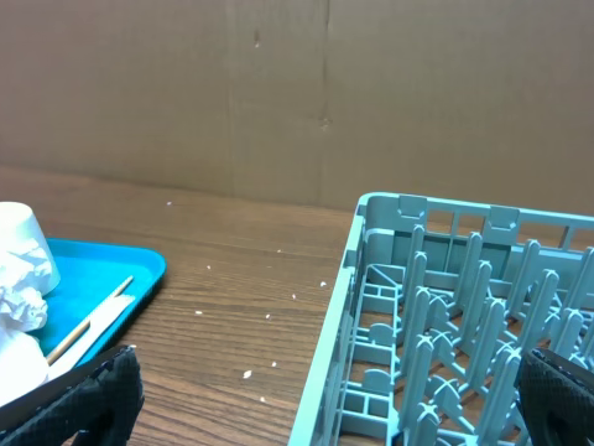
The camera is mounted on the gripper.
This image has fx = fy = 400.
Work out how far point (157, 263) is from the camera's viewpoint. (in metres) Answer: 0.456 m.
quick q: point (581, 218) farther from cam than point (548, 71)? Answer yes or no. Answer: No.
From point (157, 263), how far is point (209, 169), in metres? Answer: 0.257 m.
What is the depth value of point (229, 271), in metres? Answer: 0.472 m.
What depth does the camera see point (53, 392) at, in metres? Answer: 0.073 m.
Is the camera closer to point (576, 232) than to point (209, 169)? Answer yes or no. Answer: Yes.
